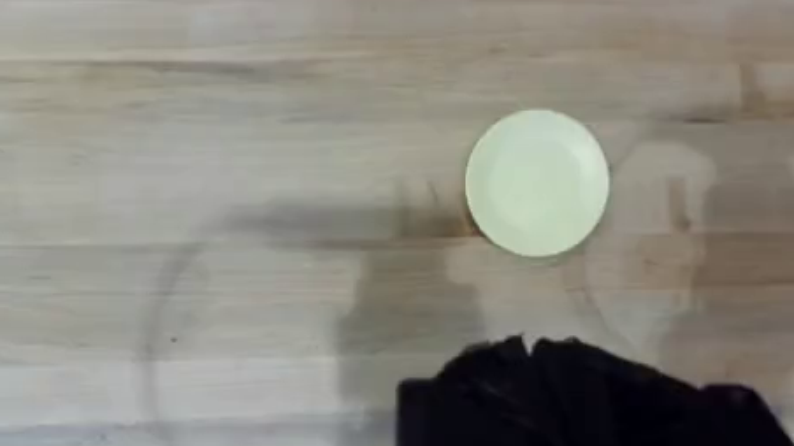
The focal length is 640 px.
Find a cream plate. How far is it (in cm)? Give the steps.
Location: (538, 174)
Endpoints: (537, 111), (537, 255)
Size in the image = 255 - 111 = 144 px
True size ≈ 11.3 cm
Depth = focal length · true size / size in the image = 640 · 11.3 / 144 = 50.2 cm
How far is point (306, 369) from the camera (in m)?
0.505
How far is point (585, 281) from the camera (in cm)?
51.8
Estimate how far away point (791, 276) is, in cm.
53.2
